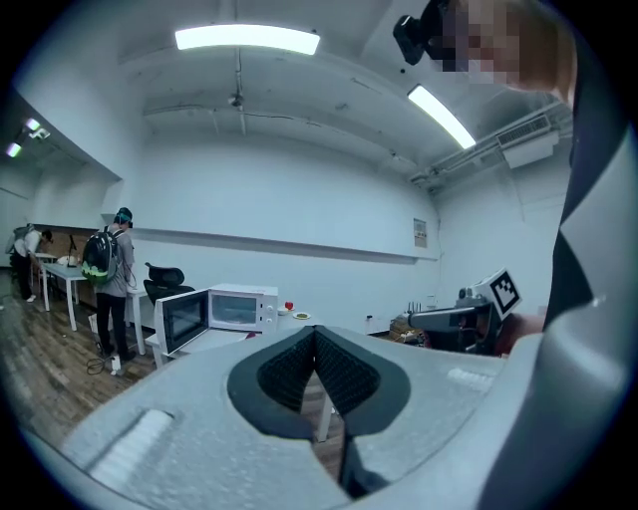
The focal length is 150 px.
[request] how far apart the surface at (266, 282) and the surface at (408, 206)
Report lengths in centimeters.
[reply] approximately 286cm
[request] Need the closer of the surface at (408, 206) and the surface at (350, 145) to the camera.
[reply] the surface at (350, 145)
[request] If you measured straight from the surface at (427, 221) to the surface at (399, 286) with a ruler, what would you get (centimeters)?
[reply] approximately 156cm
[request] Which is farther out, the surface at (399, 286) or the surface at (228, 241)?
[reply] the surface at (399, 286)
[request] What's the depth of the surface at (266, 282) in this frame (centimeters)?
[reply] approximately 193cm
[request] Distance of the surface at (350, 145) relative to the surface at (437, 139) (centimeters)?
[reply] approximately 156cm
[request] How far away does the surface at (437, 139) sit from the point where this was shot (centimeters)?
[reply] approximately 182cm
